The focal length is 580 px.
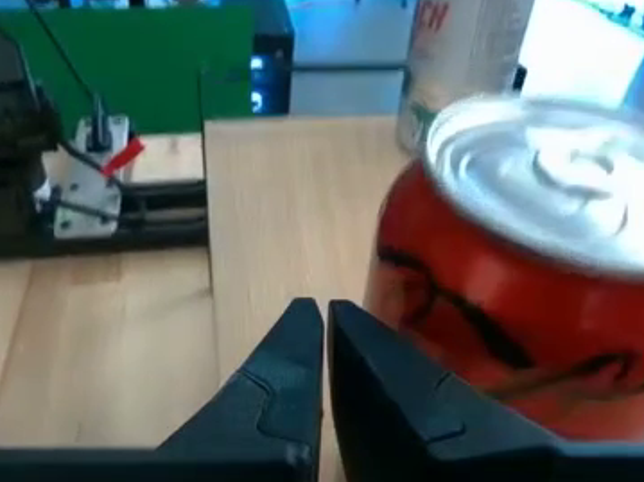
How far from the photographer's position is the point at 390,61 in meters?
2.84

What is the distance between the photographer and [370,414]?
0.08 metres

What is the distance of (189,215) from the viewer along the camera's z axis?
49.2cm

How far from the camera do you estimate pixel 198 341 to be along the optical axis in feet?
1.33

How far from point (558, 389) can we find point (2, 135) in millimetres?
388

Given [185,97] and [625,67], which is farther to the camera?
[625,67]

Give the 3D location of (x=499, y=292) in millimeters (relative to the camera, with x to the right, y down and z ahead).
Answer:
(35, 10, 118)

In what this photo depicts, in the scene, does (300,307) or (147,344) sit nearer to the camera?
(300,307)

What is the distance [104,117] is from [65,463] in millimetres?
597

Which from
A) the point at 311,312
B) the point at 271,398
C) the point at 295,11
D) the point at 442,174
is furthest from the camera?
the point at 295,11

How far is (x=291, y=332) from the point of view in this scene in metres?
0.09

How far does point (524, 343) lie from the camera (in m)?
0.12

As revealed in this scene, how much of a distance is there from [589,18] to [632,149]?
3.82m

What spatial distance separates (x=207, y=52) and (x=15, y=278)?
1.04m

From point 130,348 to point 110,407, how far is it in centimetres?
4.8

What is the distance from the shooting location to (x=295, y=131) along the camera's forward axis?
0.35 m

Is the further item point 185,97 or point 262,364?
point 185,97

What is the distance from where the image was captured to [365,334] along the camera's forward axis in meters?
0.09

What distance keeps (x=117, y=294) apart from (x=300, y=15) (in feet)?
10.35

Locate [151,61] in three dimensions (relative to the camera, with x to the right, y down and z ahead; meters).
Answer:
(-0.400, -0.420, 1.328)

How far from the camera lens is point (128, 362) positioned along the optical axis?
1.277ft

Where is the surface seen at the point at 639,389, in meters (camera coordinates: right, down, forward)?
(0.061, 0.029, 0.118)

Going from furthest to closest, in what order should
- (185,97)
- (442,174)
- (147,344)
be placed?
(185,97) → (147,344) → (442,174)
